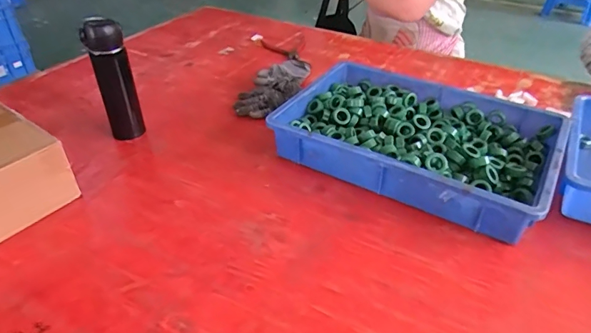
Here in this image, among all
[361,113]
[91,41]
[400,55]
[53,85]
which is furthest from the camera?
[400,55]

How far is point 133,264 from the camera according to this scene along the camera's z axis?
568 mm

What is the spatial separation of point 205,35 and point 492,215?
0.954 meters

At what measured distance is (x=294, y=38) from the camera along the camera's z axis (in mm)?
1210

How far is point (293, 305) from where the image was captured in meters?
0.521

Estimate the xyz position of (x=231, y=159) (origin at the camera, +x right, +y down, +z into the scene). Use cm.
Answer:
(-11.2, -1.2, 75.8)

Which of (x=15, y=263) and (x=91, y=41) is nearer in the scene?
(x=15, y=263)

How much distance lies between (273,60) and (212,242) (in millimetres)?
633

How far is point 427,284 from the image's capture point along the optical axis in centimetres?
55.1

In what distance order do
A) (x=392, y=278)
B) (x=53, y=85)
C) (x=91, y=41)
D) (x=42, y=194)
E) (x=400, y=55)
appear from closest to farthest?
(x=392, y=278) → (x=42, y=194) → (x=91, y=41) → (x=53, y=85) → (x=400, y=55)

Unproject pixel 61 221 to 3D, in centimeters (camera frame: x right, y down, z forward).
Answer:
(-34.6, 8.1, 63.7)

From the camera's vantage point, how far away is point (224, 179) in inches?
28.33

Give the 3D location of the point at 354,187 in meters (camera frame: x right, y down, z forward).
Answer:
(0.096, 0.034, 0.702)

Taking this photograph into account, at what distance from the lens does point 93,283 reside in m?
0.546

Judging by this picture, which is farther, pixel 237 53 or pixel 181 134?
pixel 237 53

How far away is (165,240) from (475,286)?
0.421 meters

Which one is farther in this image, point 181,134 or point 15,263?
point 181,134

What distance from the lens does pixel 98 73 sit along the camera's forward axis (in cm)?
73.5

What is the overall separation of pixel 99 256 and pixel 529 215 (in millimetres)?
568

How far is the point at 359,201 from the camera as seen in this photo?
0.669 meters

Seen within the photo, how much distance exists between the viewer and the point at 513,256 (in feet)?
1.900

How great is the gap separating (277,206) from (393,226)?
175 mm

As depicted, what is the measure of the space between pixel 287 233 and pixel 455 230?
9.53 inches
